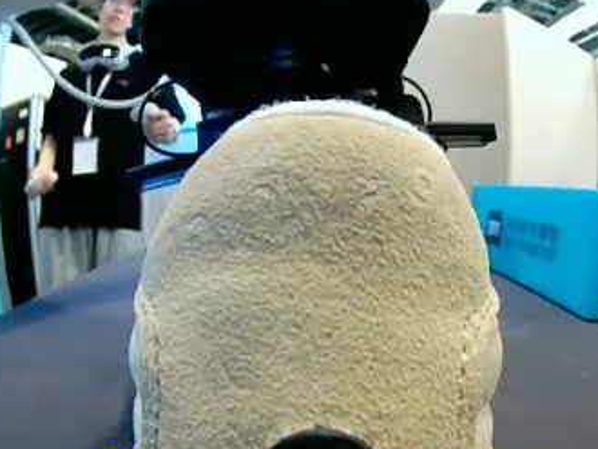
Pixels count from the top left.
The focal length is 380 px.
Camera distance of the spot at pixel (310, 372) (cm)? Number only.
5.9
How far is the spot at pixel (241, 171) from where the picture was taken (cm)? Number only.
6.9
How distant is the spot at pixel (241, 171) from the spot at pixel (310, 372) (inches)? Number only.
1.5
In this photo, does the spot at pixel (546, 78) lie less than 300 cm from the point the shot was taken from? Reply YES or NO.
YES
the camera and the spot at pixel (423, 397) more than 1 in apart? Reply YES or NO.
YES
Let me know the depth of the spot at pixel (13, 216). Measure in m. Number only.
2.135
